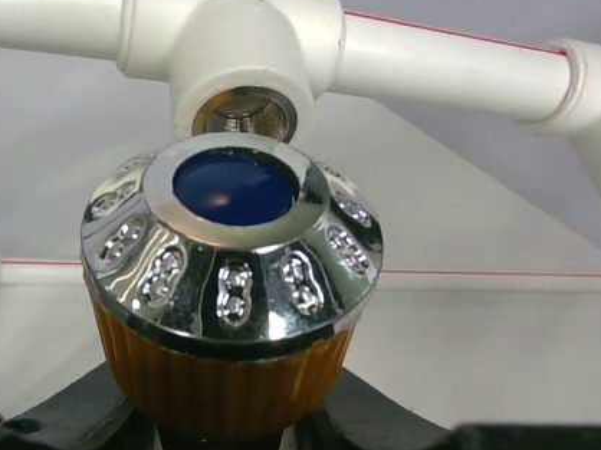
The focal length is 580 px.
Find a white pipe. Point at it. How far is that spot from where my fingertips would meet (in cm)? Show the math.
Where the fingertips would meet: at (222, 322), depth: about 14.9 cm
White pipe: at (400, 59), depth: about 19.8 cm
Ahead = object depth - fingertip depth = 19.8 - 14.9 = 4.9 cm
Right of the fingertips: about 6.1 cm
Down from the fingertips: about -8.4 cm
Distance = sqrt(ahead^2 + right^2 + down^2) = sqrt(4.9^2 + 6.1^2 + (-8.4)^2) = 11.5 cm
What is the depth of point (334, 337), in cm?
7.6
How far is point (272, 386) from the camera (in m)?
0.076
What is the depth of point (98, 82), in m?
0.752
